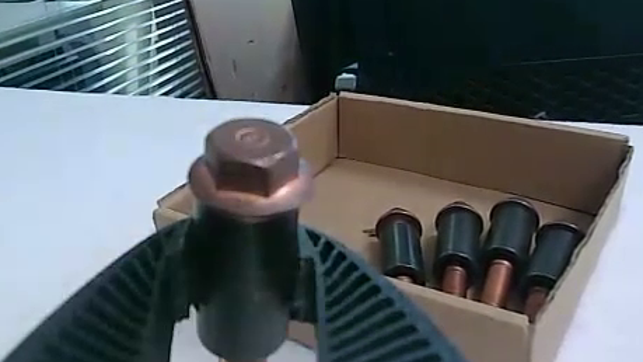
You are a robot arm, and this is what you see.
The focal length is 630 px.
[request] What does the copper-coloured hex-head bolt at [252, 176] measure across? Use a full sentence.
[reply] A gripper closing on the copper-coloured hex-head bolt at [252, 176] needs an opening of about 2.1 cm.
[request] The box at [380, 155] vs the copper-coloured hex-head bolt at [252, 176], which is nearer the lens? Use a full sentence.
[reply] The nearer to the camera, of the box at [380, 155] and the copper-coloured hex-head bolt at [252, 176], is the copper-coloured hex-head bolt.
